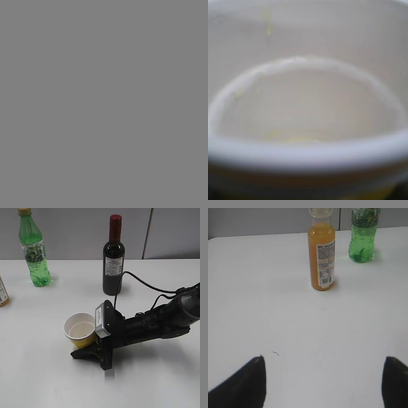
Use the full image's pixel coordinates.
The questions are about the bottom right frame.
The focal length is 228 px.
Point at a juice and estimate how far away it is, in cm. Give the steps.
Pixel: (364, 236)
Opposite edges: (351, 234), (375, 236)
Size in pixels = √((375 − 351)² + (236 − 234)²) = 24 px
Actual size ≈ 5.5 cm
Distance = focal length × actual size ÷ size in pixels = 228 × 5.5 ÷ 24 = 52.2 cm
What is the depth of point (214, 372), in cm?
37.5
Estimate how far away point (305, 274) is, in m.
0.549
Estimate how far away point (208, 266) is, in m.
0.565
